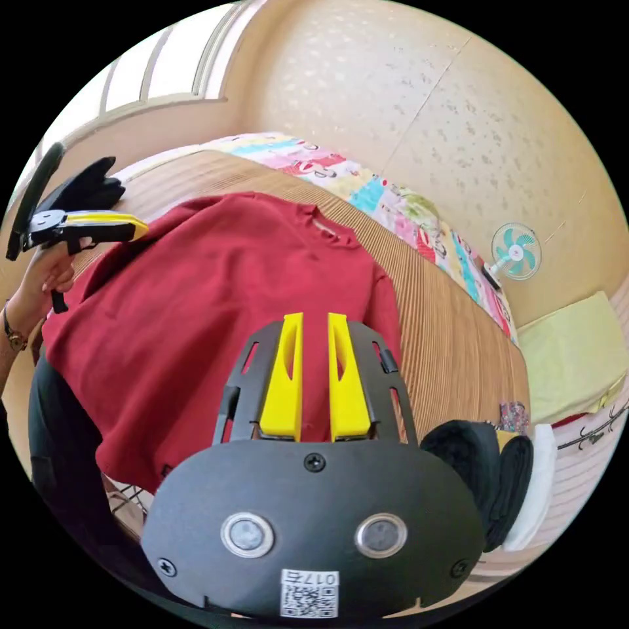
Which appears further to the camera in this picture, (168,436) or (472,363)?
(472,363)

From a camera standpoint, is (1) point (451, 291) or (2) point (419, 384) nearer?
(2) point (419, 384)

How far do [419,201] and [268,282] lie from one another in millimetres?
1137

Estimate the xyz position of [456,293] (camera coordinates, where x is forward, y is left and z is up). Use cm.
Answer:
(59.1, -55.7, 11.1)

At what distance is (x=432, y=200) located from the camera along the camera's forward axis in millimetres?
1011

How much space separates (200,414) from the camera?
19.1cm

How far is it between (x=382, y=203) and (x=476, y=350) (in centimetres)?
77.3

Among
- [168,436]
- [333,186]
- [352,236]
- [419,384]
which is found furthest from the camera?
[333,186]

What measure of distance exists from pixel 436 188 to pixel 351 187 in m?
0.789

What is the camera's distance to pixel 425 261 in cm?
60.5

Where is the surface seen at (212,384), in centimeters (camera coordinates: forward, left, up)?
(21.2, 13.2, -8.2)

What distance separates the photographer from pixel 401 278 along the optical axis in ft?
1.575

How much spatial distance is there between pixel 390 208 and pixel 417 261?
40.7 cm

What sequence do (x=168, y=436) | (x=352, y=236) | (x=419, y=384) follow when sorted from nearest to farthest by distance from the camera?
(x=168, y=436) < (x=419, y=384) < (x=352, y=236)

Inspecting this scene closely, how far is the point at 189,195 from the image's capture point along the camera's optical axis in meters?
0.371

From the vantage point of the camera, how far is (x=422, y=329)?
1.337ft

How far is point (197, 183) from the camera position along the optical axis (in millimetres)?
409

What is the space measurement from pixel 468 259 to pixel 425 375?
3.608 feet

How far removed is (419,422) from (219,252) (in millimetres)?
482

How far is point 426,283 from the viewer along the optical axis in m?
0.524

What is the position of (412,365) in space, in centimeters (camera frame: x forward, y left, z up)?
(34.2, -20.3, -9.0)

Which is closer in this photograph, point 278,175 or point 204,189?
point 204,189

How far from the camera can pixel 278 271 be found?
0.324 meters
